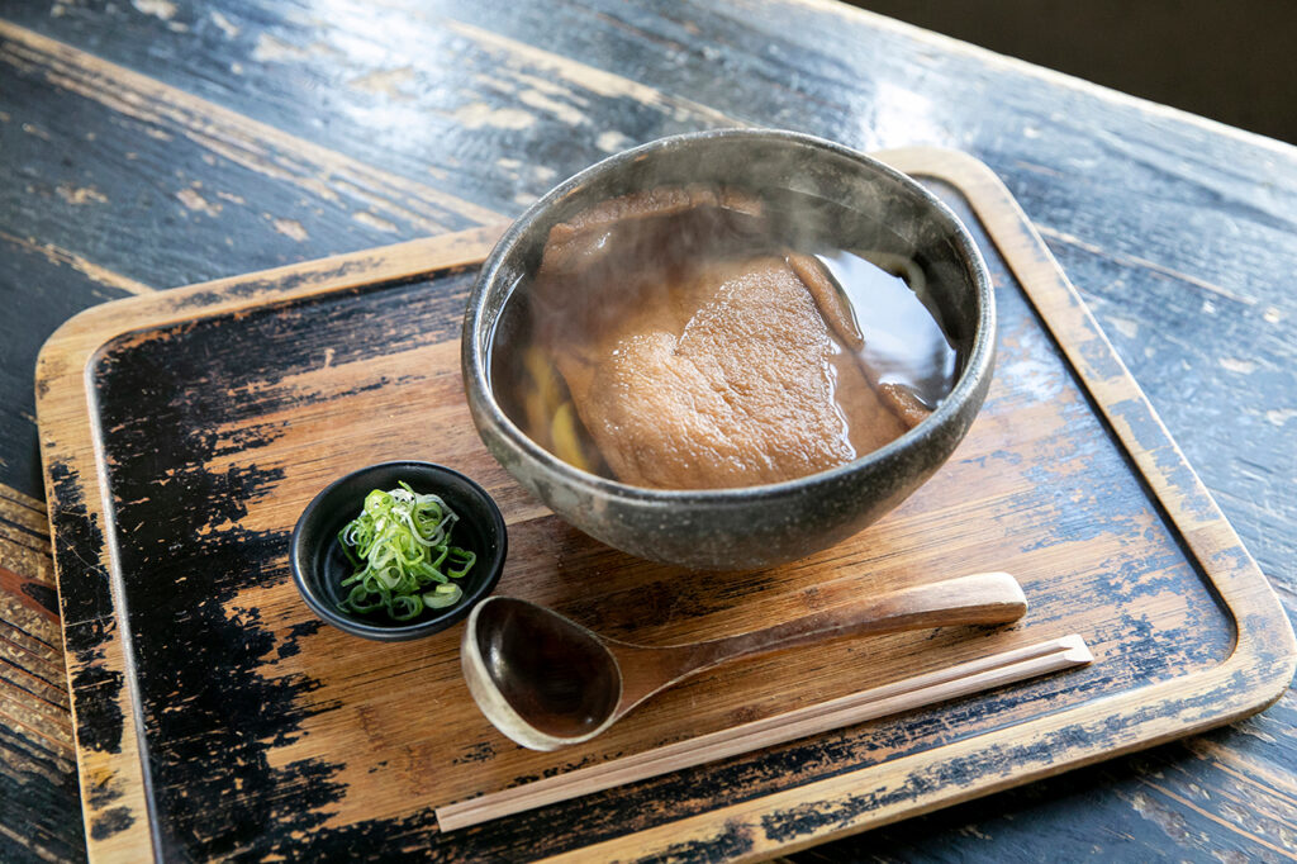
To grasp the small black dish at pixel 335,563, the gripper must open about 2.7 inches.
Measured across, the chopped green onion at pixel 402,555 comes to 1.6 inches.
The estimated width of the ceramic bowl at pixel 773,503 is 5.9 inches.
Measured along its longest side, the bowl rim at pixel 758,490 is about 6.2 inches.
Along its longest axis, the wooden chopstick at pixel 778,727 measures 8.0 inches.
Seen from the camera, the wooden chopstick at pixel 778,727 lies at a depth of 17.7 inches.
